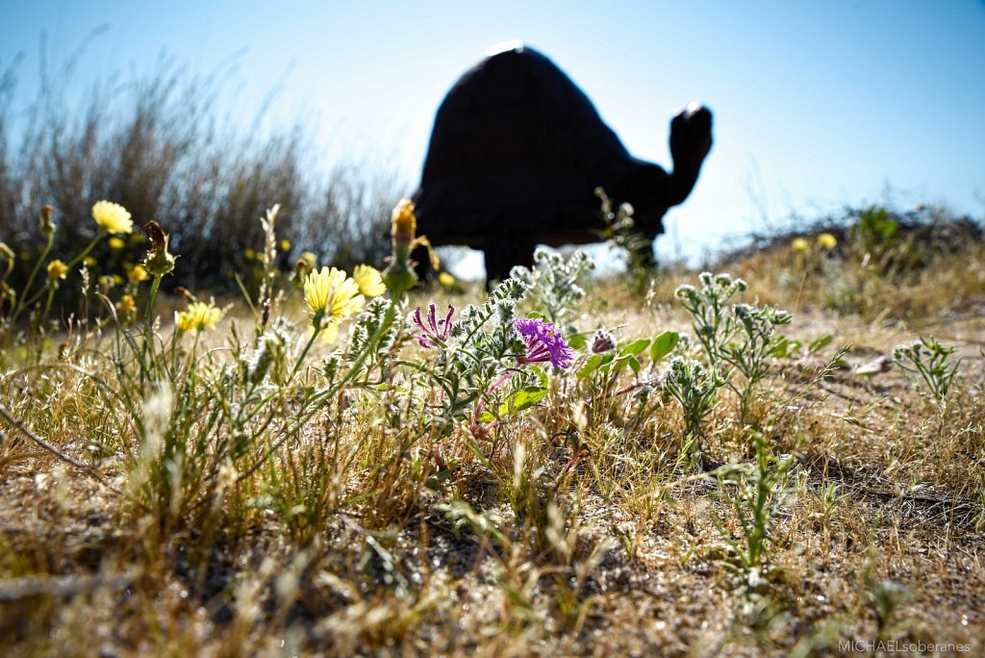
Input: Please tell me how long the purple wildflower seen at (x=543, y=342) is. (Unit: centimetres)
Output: 4.5
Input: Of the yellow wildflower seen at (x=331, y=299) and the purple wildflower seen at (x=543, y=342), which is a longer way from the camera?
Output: purple wildflower
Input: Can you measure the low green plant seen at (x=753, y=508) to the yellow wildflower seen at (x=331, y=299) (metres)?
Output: 0.235
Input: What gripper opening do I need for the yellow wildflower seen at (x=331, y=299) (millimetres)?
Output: 38
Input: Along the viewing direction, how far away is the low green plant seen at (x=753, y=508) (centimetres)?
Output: 36.9
